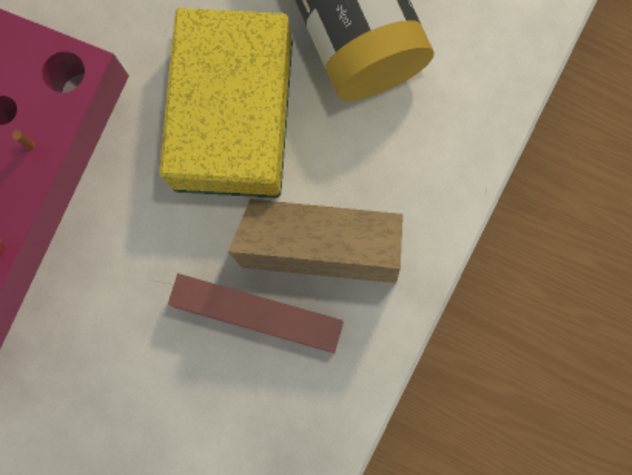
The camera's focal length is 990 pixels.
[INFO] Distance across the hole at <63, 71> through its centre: 2.1 cm
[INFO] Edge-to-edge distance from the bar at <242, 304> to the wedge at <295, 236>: 1.3 cm
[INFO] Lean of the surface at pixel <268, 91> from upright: 90°
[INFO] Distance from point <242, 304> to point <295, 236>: 4.3 cm
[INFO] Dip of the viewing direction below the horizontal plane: 80°
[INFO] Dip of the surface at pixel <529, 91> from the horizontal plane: 0°
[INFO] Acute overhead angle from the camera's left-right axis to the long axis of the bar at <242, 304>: 16°
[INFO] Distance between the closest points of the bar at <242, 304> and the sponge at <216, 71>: 4.4 cm
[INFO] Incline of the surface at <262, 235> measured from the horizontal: 56°
